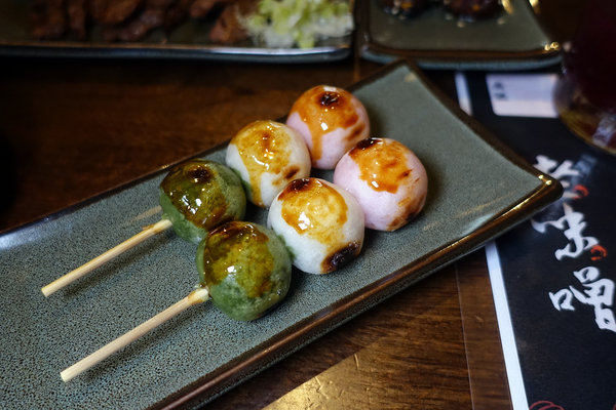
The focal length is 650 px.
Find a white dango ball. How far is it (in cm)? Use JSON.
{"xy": [317, 224], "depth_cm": 21.3}
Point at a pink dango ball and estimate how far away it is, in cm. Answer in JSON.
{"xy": [384, 181], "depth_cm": 22.5}
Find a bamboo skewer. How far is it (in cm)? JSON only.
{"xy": [135, 333], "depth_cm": 19.8}
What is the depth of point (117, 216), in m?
0.241
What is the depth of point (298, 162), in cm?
23.5
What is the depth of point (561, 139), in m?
0.290
